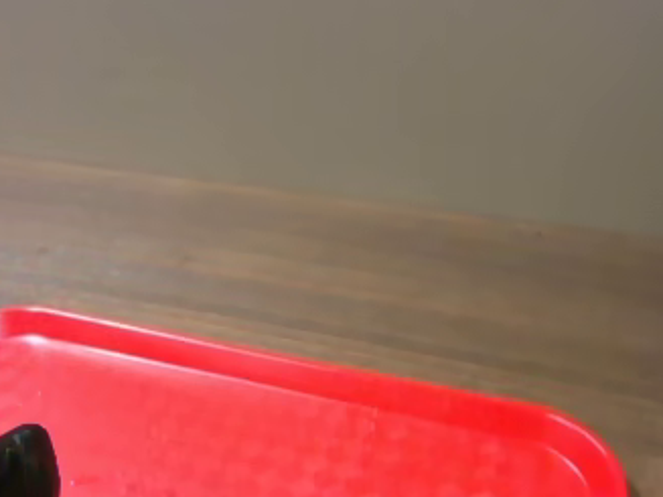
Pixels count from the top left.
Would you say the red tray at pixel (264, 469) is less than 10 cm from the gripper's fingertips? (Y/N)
N
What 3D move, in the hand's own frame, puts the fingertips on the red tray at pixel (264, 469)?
left by 5.7 cm, then down by 18.5 cm, then forward by 17.8 cm
